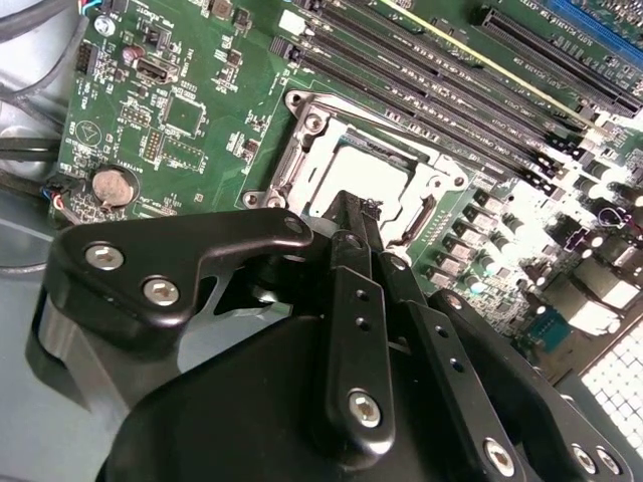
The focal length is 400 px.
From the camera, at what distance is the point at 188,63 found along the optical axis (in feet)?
0.589

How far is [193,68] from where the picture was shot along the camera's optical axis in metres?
0.180

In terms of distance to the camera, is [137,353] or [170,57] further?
[170,57]

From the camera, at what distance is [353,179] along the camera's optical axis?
0.199 metres

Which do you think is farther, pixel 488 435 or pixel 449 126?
pixel 449 126

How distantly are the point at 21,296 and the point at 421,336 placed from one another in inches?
7.06

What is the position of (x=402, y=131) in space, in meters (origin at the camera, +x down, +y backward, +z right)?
(-0.053, -0.194, 0.040)

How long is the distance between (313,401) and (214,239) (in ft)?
0.143

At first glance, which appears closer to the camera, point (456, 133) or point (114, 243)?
point (114, 243)

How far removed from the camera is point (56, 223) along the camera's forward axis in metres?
0.214

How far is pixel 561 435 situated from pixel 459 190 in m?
0.149

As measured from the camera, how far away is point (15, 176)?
21.6 cm

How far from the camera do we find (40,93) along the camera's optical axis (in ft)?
0.649

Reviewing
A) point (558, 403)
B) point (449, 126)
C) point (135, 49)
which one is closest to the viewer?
point (558, 403)

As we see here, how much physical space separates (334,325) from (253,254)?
0.031 meters

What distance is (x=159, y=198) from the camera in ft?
0.688

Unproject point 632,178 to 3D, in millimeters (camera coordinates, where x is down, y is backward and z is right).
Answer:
(-33, -210, 167)

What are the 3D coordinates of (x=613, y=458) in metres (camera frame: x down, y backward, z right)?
(0.045, -0.081, 0.060)

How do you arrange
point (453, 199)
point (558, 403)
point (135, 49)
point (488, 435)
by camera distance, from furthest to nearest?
1. point (453, 199)
2. point (135, 49)
3. point (558, 403)
4. point (488, 435)

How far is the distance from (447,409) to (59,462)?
0.133 m

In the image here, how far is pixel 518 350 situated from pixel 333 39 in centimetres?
21.7

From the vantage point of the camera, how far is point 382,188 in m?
0.202

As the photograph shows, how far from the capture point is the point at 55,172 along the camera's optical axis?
0.661ft
